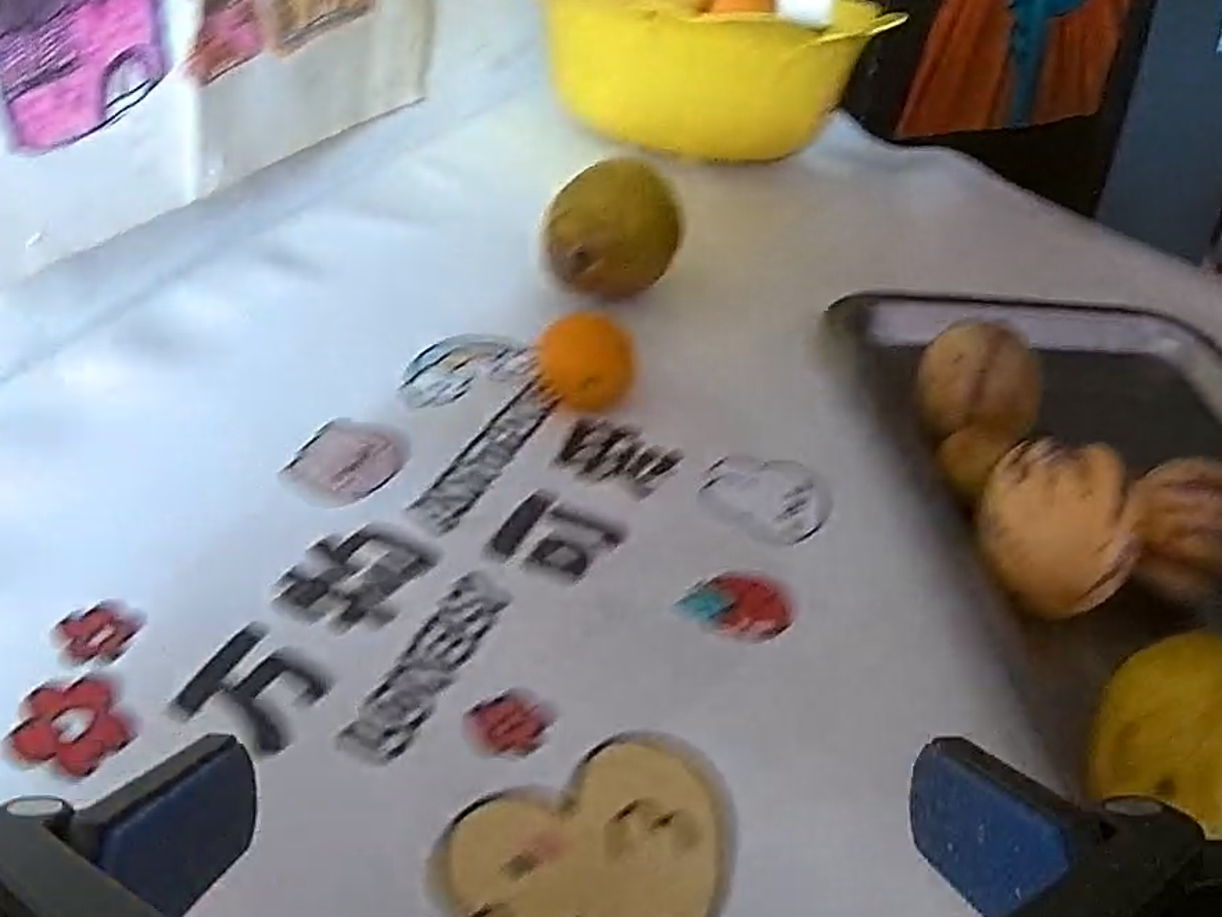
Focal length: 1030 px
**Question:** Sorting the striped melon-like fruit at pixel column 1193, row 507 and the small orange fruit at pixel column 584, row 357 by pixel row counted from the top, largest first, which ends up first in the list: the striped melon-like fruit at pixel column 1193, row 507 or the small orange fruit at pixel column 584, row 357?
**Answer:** The striped melon-like fruit.

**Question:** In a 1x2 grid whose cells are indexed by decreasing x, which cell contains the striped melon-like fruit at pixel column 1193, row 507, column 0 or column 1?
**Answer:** Column 0.

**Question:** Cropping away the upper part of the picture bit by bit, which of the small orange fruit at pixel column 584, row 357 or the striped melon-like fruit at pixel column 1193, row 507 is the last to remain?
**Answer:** The striped melon-like fruit.

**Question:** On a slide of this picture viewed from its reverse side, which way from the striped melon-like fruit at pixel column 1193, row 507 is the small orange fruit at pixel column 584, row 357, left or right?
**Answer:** Right.

